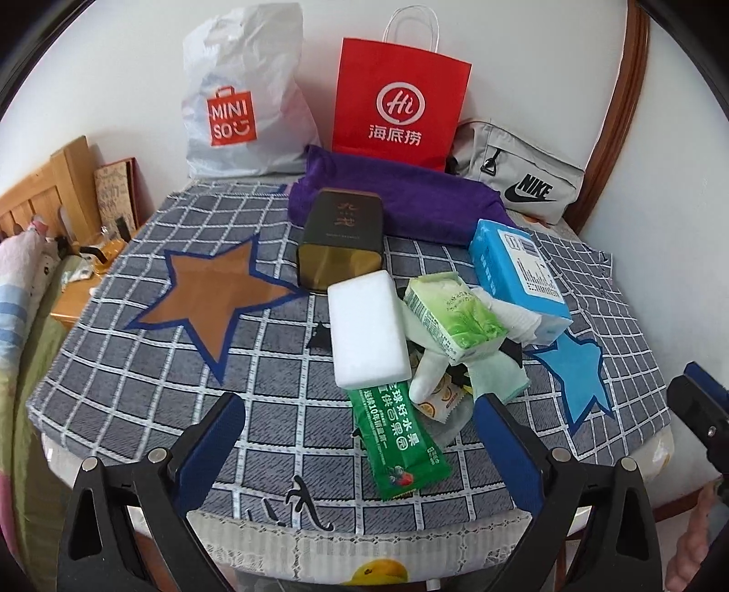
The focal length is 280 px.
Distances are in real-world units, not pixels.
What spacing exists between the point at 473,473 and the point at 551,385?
14.0 centimetres

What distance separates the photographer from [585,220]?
60.5 centimetres

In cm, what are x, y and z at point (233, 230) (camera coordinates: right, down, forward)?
(-16.8, -11.4, 33.2)

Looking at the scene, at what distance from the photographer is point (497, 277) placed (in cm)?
28.2

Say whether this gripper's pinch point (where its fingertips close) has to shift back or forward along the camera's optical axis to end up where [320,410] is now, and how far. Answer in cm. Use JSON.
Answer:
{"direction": "forward", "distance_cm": 7.7}

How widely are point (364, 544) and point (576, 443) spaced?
0.750 feet

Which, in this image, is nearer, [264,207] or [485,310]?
[485,310]

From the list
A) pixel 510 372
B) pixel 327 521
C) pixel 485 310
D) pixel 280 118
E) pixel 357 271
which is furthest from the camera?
pixel 280 118

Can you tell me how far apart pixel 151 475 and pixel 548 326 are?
333mm

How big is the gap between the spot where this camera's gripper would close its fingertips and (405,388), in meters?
0.091

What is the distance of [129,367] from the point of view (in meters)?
0.190

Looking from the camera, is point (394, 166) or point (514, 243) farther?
point (394, 166)

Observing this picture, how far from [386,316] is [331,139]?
0.427 m

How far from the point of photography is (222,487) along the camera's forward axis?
154 mm

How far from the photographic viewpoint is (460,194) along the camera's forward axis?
0.480 metres

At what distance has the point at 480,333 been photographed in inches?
7.09

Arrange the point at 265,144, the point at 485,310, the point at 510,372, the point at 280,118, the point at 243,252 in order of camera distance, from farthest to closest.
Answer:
the point at 265,144 > the point at 280,118 > the point at 243,252 > the point at 510,372 > the point at 485,310

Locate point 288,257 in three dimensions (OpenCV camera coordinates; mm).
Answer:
(-81, -67, 305)

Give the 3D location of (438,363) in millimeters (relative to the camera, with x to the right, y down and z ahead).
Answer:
(59, 36, 205)

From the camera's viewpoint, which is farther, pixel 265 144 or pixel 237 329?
pixel 265 144

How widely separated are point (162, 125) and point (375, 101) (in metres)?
0.521

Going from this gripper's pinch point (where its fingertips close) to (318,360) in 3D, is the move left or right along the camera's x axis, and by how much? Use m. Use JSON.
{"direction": "left", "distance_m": 0.035}

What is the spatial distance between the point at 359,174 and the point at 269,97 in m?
0.218

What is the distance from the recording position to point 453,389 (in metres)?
0.228

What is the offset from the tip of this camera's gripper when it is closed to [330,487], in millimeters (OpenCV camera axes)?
(-20, 85, 39)

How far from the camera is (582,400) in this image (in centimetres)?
23.4

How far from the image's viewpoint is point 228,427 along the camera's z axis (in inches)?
3.65
